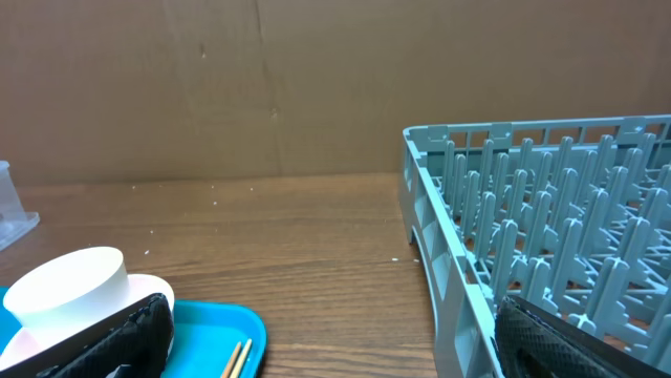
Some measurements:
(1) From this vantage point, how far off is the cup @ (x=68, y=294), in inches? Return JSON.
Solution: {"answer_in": 10.0}
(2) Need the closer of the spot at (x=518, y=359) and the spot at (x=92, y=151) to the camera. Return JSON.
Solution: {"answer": "spot at (x=518, y=359)"}
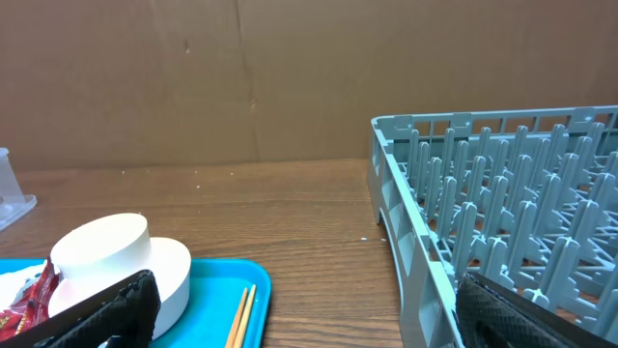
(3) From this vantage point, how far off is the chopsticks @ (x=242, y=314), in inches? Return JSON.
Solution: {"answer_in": 12.1}
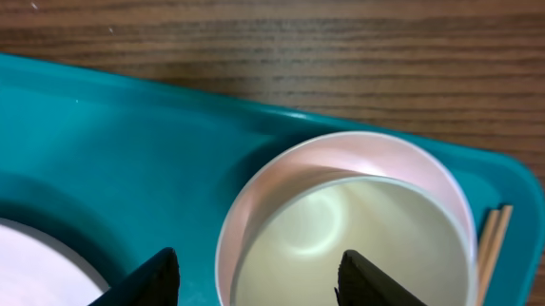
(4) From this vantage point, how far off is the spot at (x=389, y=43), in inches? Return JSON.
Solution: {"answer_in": 7.2}
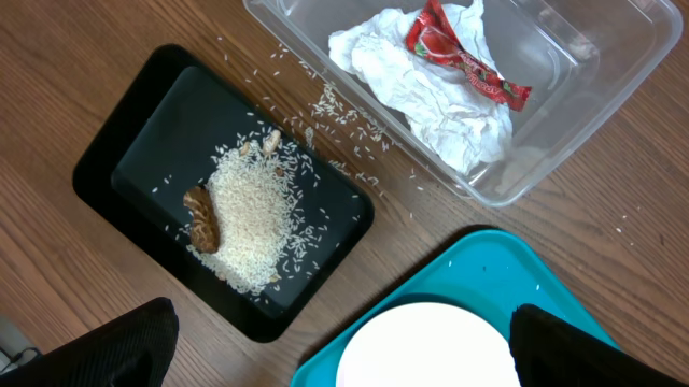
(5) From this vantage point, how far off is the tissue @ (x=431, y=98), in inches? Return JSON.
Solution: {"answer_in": 12.3}
